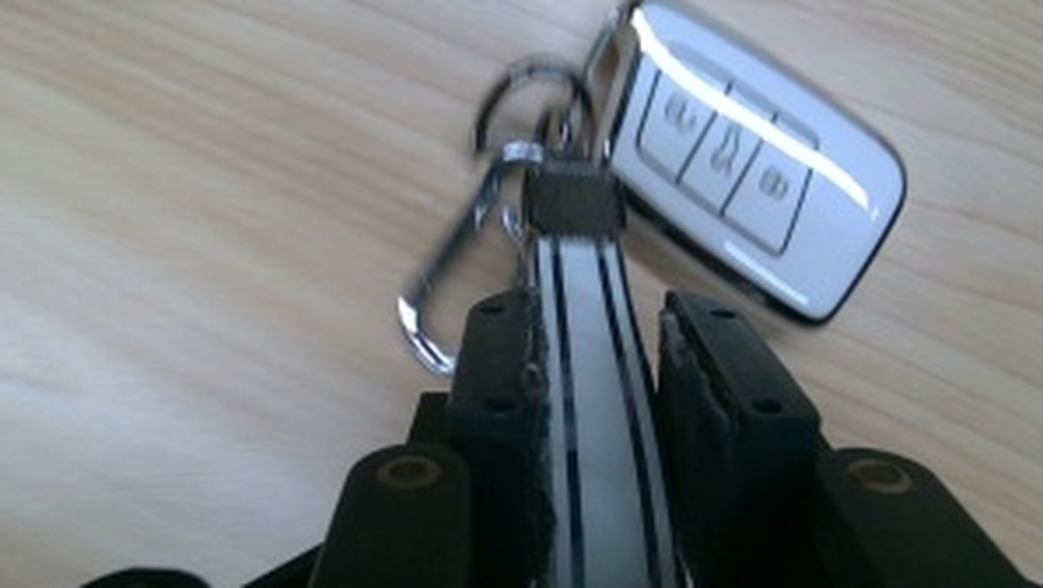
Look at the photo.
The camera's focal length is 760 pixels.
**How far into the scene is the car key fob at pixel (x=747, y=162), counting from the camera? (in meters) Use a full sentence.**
The car key fob at pixel (x=747, y=162) has a depth from the camera of 0.140 meters.

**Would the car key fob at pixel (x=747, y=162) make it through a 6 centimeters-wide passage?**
yes

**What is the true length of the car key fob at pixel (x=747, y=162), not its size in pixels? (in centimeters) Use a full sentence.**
The object referred to as the car key fob at pixel (x=747, y=162) is roughly 6.6 centimeters long.

